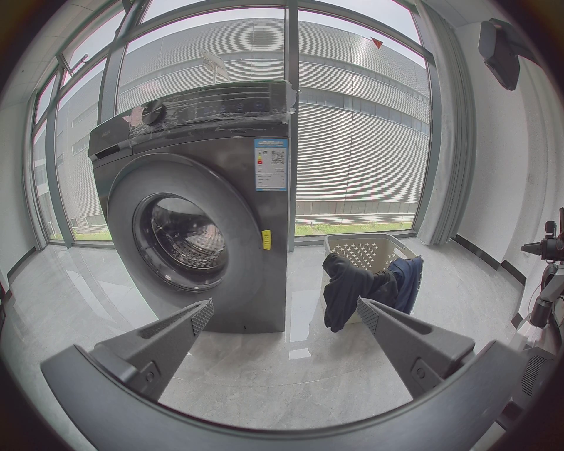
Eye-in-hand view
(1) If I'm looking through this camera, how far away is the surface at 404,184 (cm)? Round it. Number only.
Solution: 122
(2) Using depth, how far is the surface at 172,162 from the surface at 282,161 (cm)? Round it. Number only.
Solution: 22
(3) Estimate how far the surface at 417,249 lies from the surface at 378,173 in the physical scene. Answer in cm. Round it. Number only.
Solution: 82
